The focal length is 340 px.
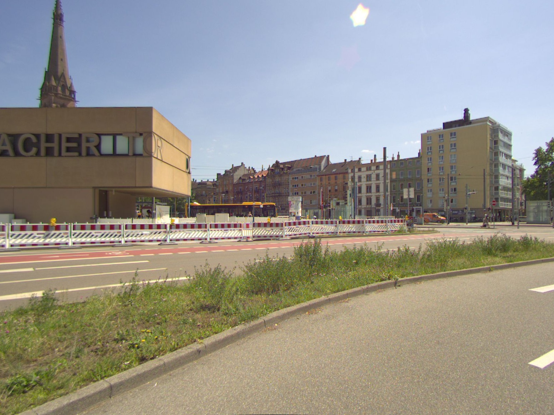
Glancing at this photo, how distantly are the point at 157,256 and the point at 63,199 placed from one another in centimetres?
1253

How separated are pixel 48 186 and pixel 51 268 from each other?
14.3m

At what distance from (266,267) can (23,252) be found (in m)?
10.6

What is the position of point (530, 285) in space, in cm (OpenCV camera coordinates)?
(516, 153, 697)

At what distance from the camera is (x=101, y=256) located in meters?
11.2

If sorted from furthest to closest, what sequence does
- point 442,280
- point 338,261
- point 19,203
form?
point 19,203 → point 338,261 → point 442,280

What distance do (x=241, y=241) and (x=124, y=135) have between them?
10.2 meters

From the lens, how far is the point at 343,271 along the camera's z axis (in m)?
7.34

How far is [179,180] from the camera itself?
2645 cm

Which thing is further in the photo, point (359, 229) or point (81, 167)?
point (359, 229)

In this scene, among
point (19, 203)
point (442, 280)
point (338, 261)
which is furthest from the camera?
point (19, 203)

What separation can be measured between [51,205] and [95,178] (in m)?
3.03

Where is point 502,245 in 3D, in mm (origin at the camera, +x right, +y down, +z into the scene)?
(8562, 1372, 13034)

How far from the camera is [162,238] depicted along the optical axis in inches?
682

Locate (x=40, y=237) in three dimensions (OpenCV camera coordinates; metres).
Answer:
(-12.11, 1.49, 17.34)

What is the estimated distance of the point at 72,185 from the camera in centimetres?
2039

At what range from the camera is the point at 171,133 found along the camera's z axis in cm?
2457

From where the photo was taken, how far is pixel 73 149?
812 inches

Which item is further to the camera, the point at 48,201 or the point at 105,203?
the point at 105,203

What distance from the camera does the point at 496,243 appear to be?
1314 centimetres

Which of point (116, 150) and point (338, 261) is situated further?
point (116, 150)

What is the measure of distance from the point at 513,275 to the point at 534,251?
17.4 ft

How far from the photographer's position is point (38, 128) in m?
20.4
